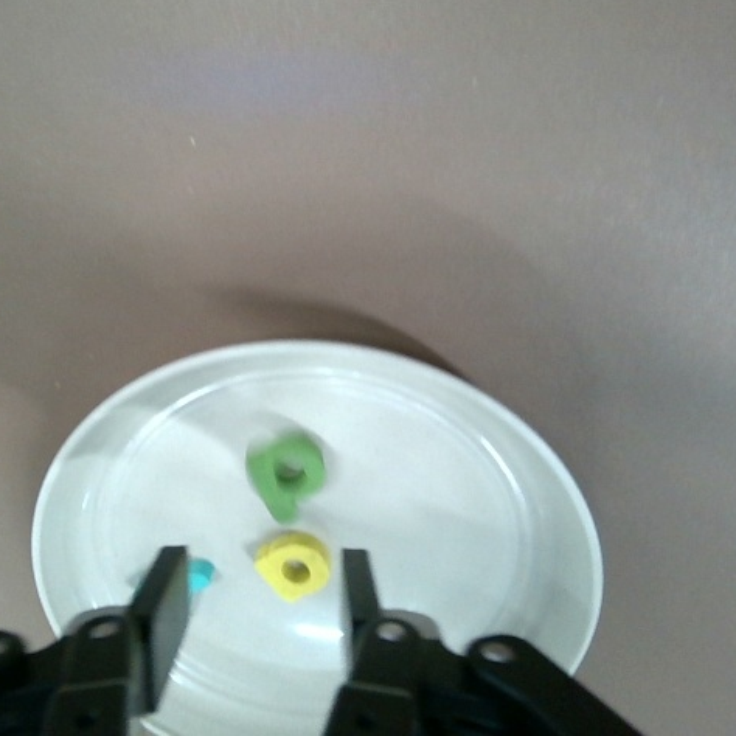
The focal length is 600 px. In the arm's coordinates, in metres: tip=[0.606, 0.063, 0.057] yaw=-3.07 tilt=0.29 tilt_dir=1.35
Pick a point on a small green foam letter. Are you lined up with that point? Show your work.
Small green foam letter: at (284, 471)
Spot straight below the gripper: (287, 478)
Error right in the image ≈ -0.001 m
Error up in the image ≈ 0.002 m
Image right, in the arm's axes = (cos(yaw), sin(yaw)) = (cos(-3.07), sin(-3.07)) = (-0.997, -0.072)
Image up, in the arm's axes = (-sin(yaw), cos(yaw)) = (0.072, -0.997)
Move = error right × image right + error up × image up = -0.001 × (-0.997, -0.072) + 0.002 × (0.072, -0.997) = (0.001, -0.002) m
Goal = tip + move = (0.606, 0.063) + (0.001, -0.002) = (0.607, 0.061) m
Distance to move = √(0.001² + (-0.002)²) = 0.002 m
Lined up (within 0.02 m)? 0.002 < 0.02, so yes
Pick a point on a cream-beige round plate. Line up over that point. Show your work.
Cream-beige round plate: at (491, 458)
Spot straight below the gripper: (287, 478)
Error right in the image ≈ 0.068 m
Error up in the image ≈ 0.013 m
Image right, in the arm's axes = (cos(yaw), sin(yaw)) = (cos(-3.07), sin(-3.07)) = (-0.997, -0.072)
Image up, in the arm's axes = (-sin(yaw), cos(yaw)) = (0.072, -0.997)
Move = error right × image right + error up × image up = 0.068 × (-0.997, -0.072) + 0.013 × (0.072, -0.997) = (-0.067, -0.018) m
Goal = tip + move = (0.606, 0.063) + (-0.067, -0.018) = (0.539, 0.045) m
Distance to move = √((-0.067)² + (-0.018)²) = 0.069 m
Lined up before moving (within 0.02 m)? 0.069 ≥ 0.02, so no
